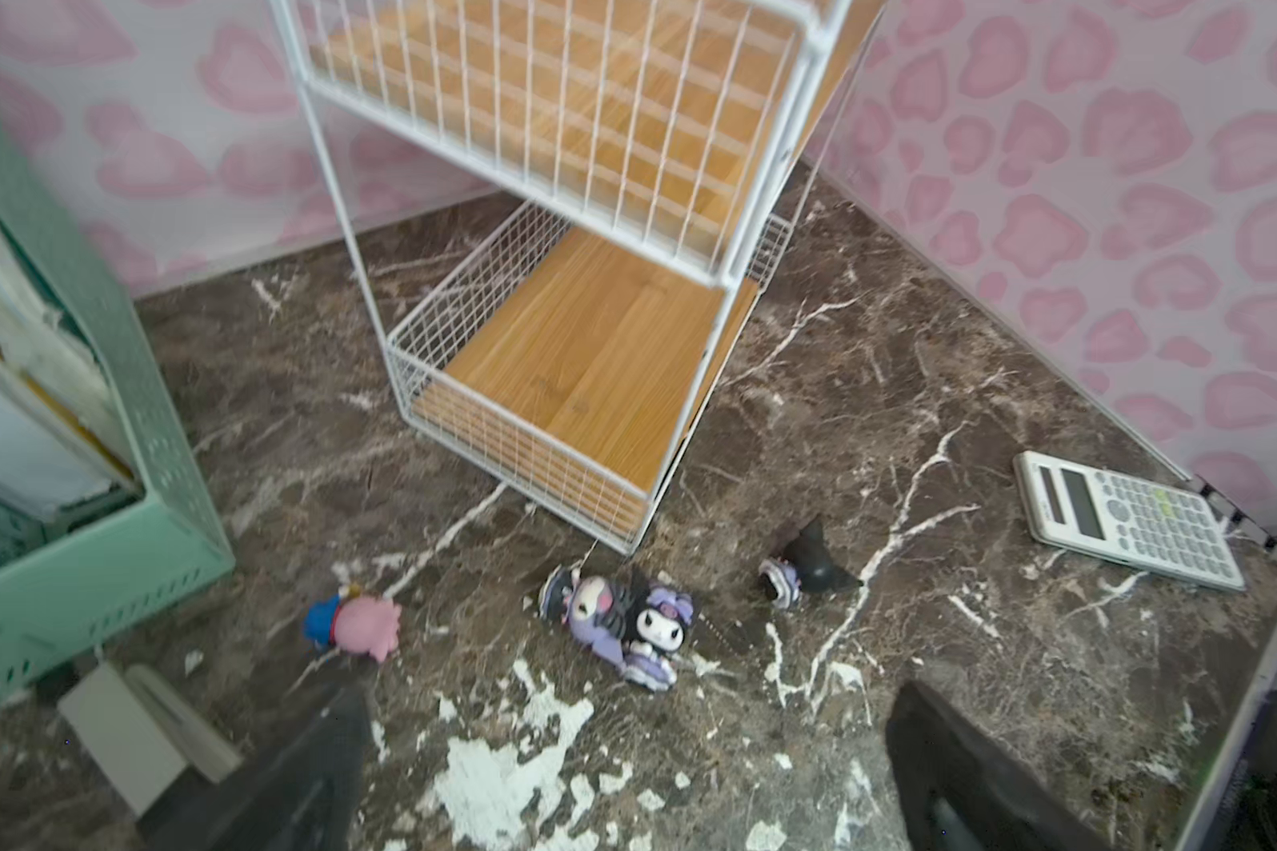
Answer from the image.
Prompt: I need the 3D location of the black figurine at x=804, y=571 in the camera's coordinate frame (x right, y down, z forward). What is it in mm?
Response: 123, 108, 368

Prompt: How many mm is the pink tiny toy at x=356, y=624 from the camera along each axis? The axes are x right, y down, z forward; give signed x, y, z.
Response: -154, 118, 308

